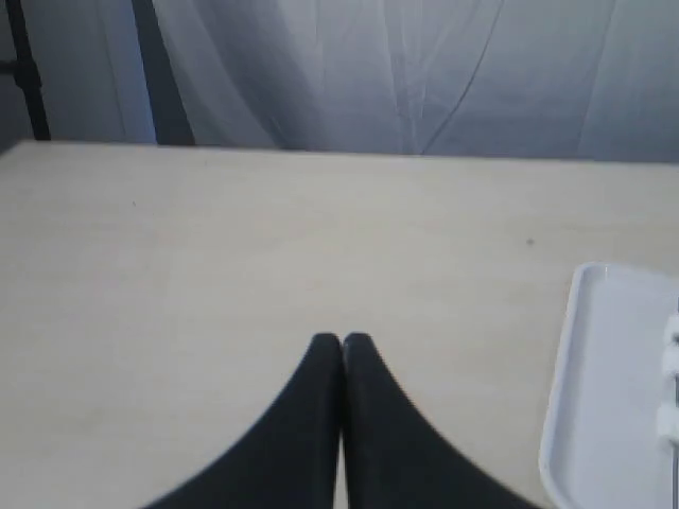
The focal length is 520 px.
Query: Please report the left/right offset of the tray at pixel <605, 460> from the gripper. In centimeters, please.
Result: right: 15.5 cm
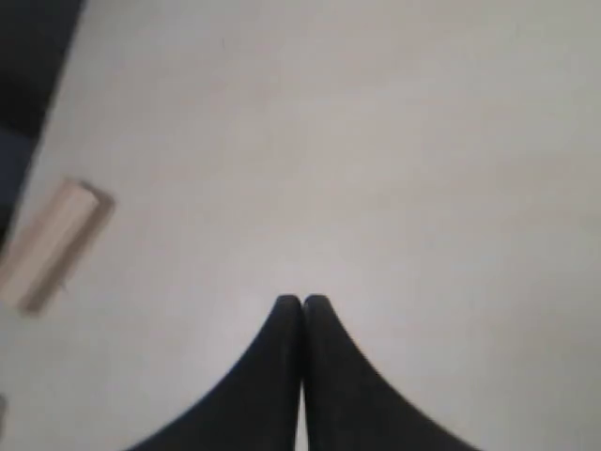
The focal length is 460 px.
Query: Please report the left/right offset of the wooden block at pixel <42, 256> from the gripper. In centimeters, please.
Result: left: 20.7 cm
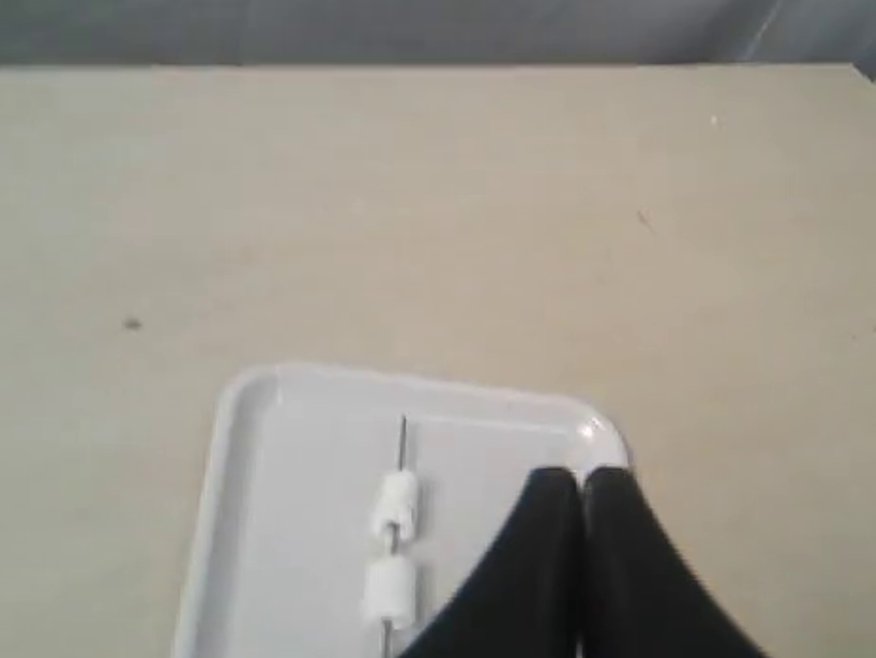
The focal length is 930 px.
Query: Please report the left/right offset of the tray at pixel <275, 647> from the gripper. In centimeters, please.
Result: left: 11.3 cm
